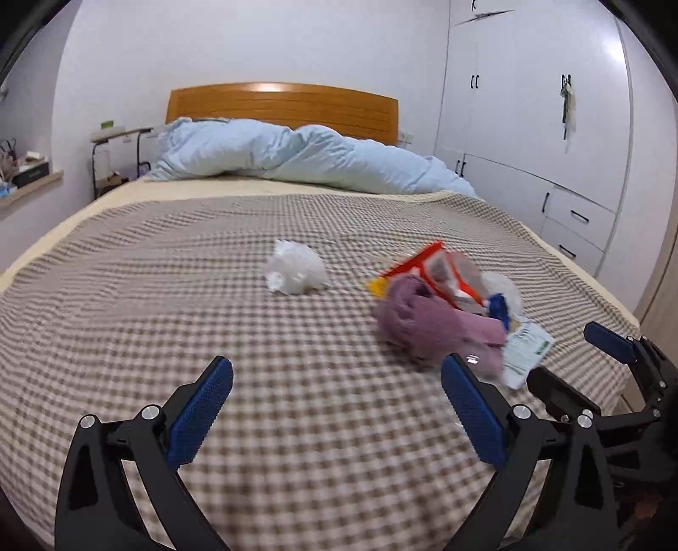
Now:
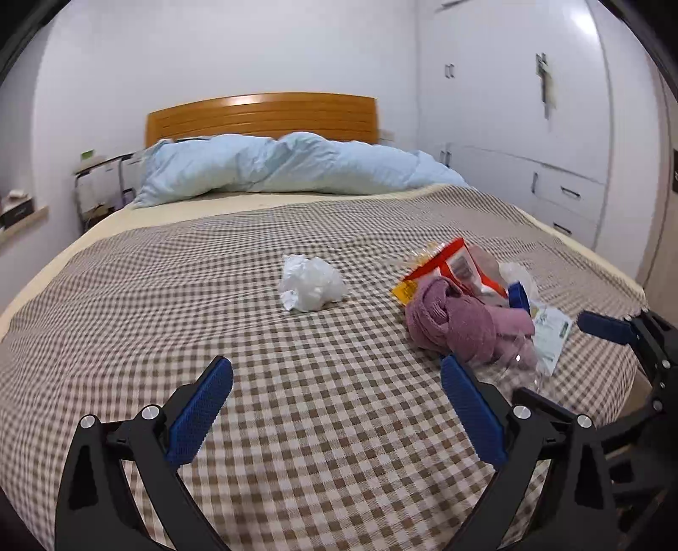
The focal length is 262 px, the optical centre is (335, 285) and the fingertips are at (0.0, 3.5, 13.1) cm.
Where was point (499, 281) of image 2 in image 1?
[479, 290]
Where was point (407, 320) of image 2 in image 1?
[378, 313]
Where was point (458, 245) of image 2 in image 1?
[435, 247]
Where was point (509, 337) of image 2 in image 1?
[476, 343]
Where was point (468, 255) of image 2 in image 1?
[446, 259]
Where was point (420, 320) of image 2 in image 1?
[386, 313]
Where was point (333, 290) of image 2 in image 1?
[315, 277]
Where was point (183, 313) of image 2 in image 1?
[176, 283]
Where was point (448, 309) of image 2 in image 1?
[415, 306]
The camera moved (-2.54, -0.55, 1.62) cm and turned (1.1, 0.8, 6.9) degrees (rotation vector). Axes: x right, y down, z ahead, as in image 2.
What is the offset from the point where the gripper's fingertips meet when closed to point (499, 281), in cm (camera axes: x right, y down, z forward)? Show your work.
Same point in image 1: (479, 290)
Lens distortion: too large to triangulate
Depth ≈ 26.6 cm
Right of the camera ≈ 19.5 cm
Down from the camera ≈ -0.4 cm
Offset = (right, down, depth) - fingertips = (19.5, -0.4, 26.6) - (0.0, 3.5, 13.1) = (19.5, -3.9, 13.5) cm
Between the fingers? no
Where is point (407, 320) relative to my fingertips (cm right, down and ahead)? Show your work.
Same point in image 1: (378, 313)
Lens distortion: too large to triangulate
Depth ≈ 22.4 cm
Right of the camera ≈ 6.4 cm
Down from the camera ≈ 3.1 cm
Offset = (right, down, depth) - fingertips = (6.4, 3.1, 22.4) - (0.0, 3.5, 13.1) = (6.4, -0.4, 9.3) cm
Between the fingers? no
